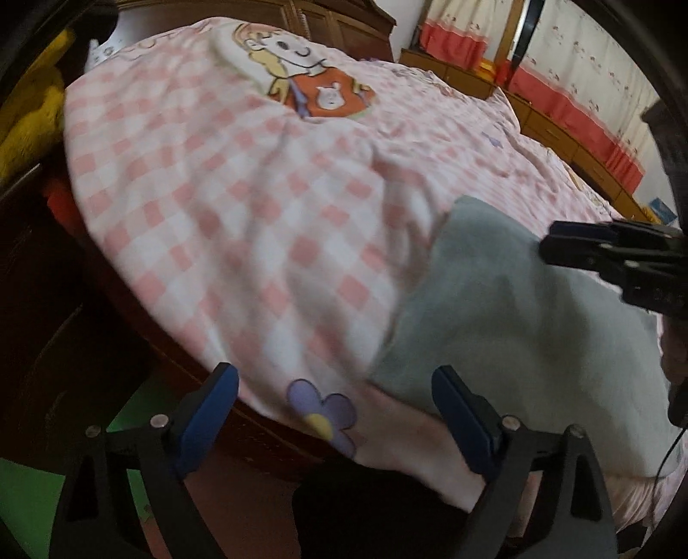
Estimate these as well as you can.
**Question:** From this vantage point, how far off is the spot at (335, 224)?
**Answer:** Around 16.5 centimeters.

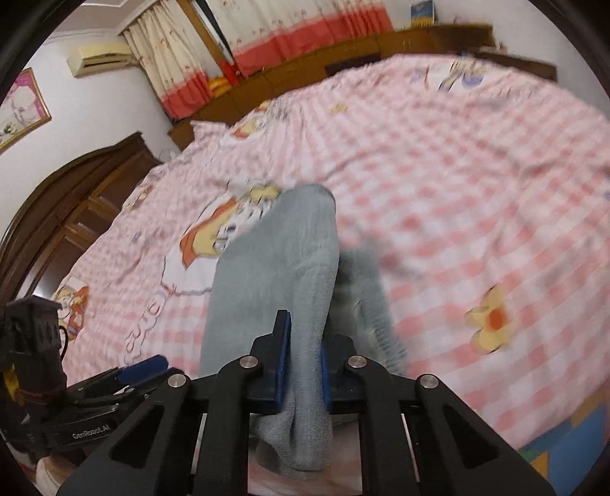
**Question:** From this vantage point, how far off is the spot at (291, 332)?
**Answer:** Around 10.0 centimeters.

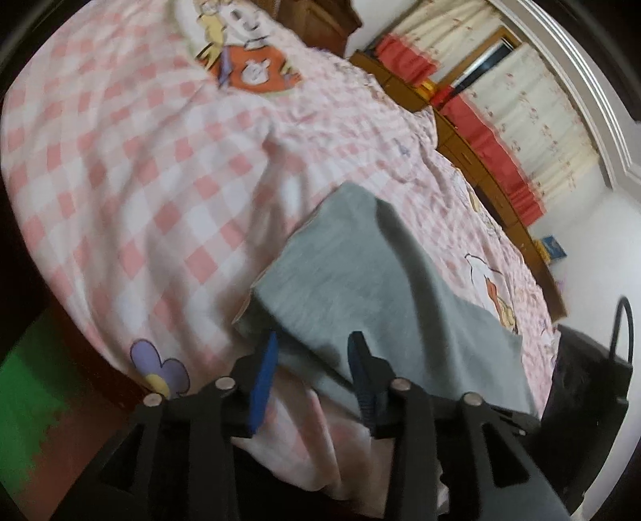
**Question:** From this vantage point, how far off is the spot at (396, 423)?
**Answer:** Around 6.4 centimeters.

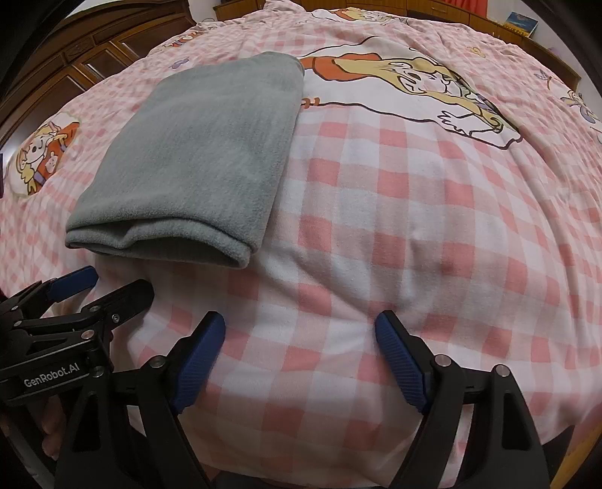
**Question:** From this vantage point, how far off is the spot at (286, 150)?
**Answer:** Around 10.4 centimeters.

